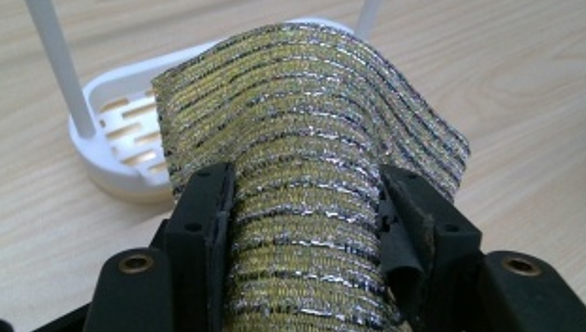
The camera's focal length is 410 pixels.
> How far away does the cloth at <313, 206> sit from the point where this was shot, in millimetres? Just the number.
84
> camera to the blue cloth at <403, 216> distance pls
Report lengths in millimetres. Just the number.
Not found
